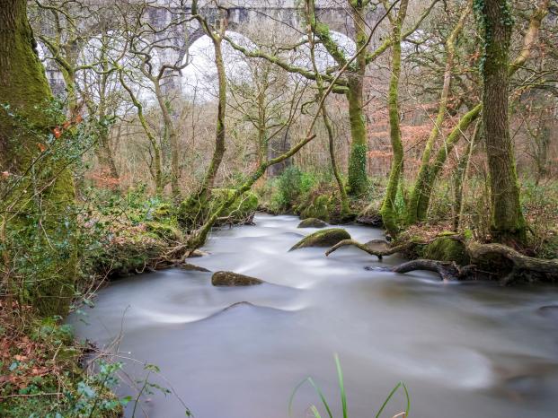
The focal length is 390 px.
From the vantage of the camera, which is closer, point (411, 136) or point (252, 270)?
point (252, 270)

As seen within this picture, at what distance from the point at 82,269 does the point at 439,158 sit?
7539 mm

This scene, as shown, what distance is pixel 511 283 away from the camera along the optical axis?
6577 millimetres

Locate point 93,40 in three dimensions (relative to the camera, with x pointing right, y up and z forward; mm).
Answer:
(-6168, 5583, 12805)

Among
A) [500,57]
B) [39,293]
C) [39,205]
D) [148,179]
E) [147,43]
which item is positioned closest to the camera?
[39,205]

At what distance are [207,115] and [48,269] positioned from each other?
1764cm

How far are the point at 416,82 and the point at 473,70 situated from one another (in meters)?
6.93

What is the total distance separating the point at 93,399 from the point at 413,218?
28.0ft

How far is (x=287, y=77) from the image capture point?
15920 mm

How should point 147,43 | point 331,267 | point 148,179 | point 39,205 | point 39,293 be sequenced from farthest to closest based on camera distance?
point 148,179, point 147,43, point 331,267, point 39,293, point 39,205

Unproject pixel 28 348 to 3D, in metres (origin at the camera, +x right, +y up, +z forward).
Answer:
(-1.89, -1.05, 2.90)

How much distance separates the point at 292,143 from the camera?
82.9ft

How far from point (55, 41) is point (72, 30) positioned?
573 mm

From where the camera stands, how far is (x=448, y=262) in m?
7.24

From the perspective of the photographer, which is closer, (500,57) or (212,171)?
(500,57)

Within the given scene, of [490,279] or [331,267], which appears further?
[331,267]

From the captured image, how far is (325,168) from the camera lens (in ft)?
61.0

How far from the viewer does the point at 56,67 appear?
1329 cm

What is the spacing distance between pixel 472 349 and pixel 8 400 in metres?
4.61

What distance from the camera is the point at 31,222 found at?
315cm

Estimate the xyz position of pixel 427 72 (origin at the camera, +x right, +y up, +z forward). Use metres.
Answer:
(3.68, 3.41, 9.82)

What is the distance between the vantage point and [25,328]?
3103 millimetres

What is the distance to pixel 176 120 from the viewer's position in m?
20.3
